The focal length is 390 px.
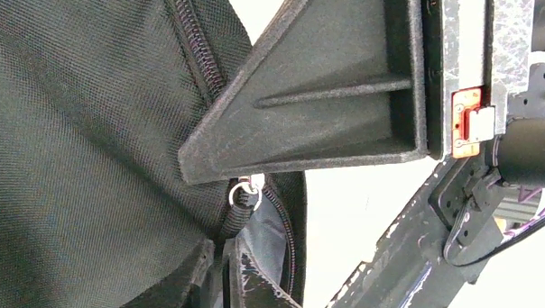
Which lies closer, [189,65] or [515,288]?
[189,65]

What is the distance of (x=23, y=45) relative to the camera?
0.155 meters

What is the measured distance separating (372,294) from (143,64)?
0.860 feet

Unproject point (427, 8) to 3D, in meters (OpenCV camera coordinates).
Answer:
(0.041, -0.039, 0.110)

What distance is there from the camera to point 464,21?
10.6 centimetres

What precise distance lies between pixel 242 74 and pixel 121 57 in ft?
0.250

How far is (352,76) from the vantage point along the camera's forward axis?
0.129m

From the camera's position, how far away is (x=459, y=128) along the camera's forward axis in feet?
0.377

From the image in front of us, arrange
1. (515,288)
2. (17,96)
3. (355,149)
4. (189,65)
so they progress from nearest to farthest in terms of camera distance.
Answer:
(355,149) < (17,96) < (189,65) < (515,288)

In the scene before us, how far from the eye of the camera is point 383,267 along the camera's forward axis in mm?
331

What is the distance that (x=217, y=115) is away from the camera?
13.1 cm

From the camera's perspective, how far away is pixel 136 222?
18.6 centimetres

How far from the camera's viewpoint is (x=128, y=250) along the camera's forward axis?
18.5 cm

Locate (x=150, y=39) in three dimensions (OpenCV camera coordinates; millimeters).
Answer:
(-56, -52, 178)

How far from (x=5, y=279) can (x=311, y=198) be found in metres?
0.200

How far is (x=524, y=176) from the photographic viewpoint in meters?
0.359

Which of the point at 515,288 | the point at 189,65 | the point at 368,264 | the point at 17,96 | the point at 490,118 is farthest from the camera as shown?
the point at 515,288

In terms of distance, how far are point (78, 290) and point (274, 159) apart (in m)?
0.117

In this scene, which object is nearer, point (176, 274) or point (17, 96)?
point (176, 274)

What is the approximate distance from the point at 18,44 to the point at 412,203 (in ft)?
1.017

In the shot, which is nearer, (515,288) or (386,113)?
(386,113)

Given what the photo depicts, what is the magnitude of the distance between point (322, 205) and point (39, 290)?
0.649 ft

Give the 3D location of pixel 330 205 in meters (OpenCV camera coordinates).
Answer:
(0.044, 0.041, 0.302)
